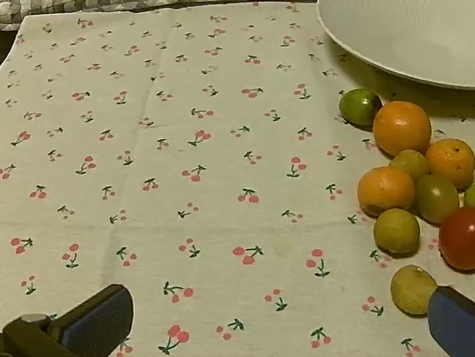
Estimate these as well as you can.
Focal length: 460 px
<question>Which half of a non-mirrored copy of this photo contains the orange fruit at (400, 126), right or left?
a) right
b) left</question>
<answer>a</answer>
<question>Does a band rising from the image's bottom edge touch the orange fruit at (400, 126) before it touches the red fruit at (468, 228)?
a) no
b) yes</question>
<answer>a</answer>
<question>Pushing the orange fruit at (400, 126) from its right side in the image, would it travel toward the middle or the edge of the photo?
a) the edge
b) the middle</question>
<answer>b</answer>
